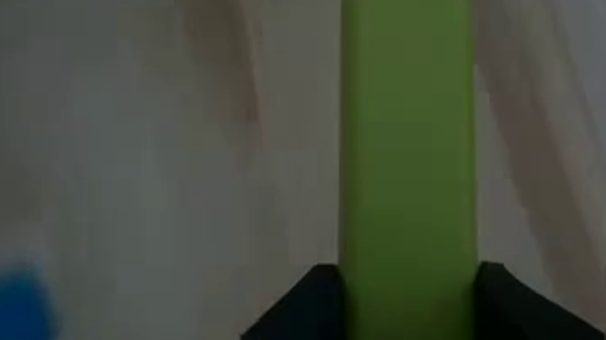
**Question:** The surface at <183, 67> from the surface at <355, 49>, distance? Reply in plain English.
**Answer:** The estimated distance from the surface at <355, 49> to the surface at <183, 67> is 17.1 cm.

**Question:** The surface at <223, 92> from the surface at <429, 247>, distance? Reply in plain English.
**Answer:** The estimated distance from the surface at <429, 247> to the surface at <223, 92> is 18.1 cm.

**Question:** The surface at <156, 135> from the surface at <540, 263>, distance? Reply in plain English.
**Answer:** The estimated distance from the surface at <540, 263> to the surface at <156, 135> is 17.9 cm.

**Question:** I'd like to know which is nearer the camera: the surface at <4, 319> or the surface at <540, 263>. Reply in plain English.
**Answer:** From the camera's viewpoint, the closer of the surface at <4, 319> and the surface at <540, 263> is the surface at <4, 319>.

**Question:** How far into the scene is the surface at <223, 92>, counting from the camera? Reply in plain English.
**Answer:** By my estimate, the surface at <223, 92> is 26.1 cm from the camera.

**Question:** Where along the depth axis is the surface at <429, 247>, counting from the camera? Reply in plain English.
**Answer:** In camera coordinates, the surface at <429, 247> has a depth of 9.5 cm.

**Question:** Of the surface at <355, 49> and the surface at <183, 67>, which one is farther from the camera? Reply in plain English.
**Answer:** Of the surface at <183, 67> and the surface at <355, 49>, the one sitting further away is the surface at <183, 67>.

